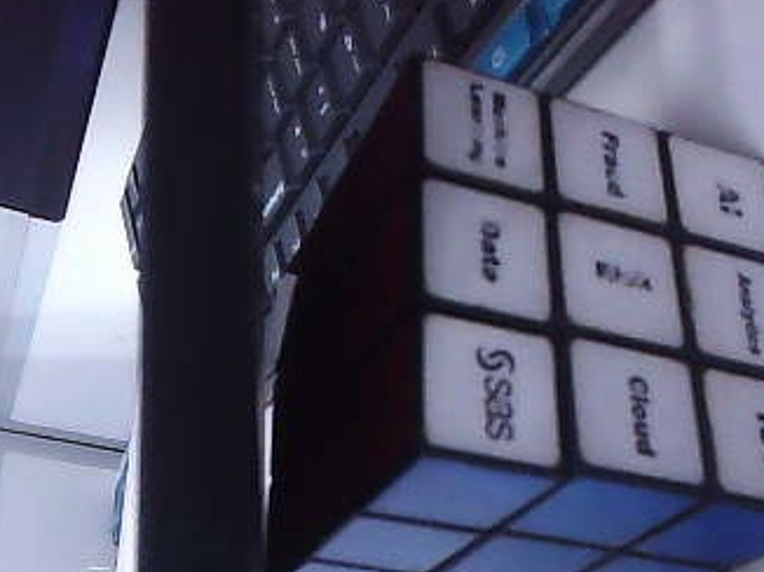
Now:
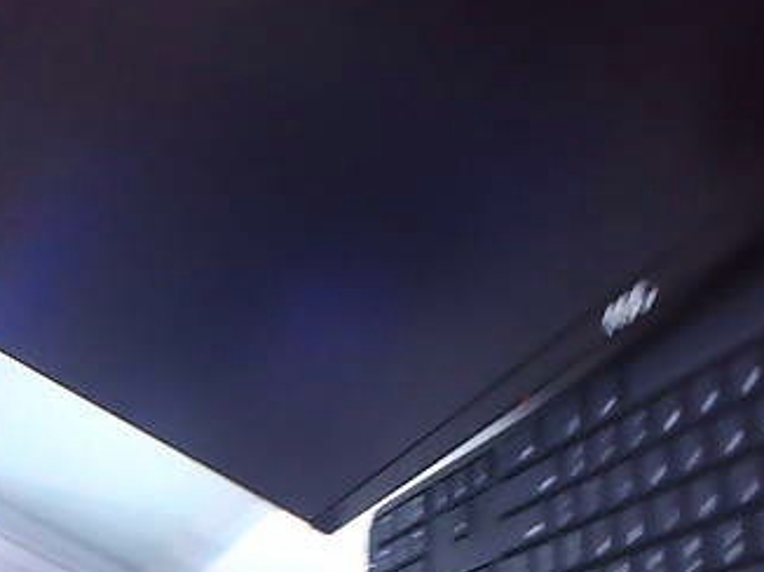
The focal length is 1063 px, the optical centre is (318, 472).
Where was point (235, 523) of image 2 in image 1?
[23, 280]
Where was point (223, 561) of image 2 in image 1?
[41, 334]
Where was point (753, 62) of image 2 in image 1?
out of view
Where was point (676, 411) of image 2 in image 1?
out of view
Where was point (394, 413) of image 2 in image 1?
out of view
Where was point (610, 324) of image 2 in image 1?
out of view
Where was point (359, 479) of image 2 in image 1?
[39, 110]
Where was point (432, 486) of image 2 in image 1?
hidden
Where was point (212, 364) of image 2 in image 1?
out of view
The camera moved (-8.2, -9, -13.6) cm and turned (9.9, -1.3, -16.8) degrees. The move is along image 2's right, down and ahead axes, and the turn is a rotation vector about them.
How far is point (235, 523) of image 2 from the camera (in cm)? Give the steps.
Same point in image 1: (23, 280)
Lens distortion: small
Corrected for the turn = (23, 280) rotated by (-9.9, 1.3, 16.8) degrees = (94, 393)
Parallax in x = 94 - 235 = -141 px
Pixels from centre = 94 - 318 = -224 px
Depth = (focal length · move right - pixels from centre · move ahead) / parallax = (1063 · (-8.2) - (-224) · (-13.6)) / (-141) = (-8716.6 - 3046.4) / (-141) = -11763 / (-141) = 83.4 cm
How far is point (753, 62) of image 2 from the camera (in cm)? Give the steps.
Same point in image 1: out of view, so can't triangulate
Depth ≈ 29.0 cm
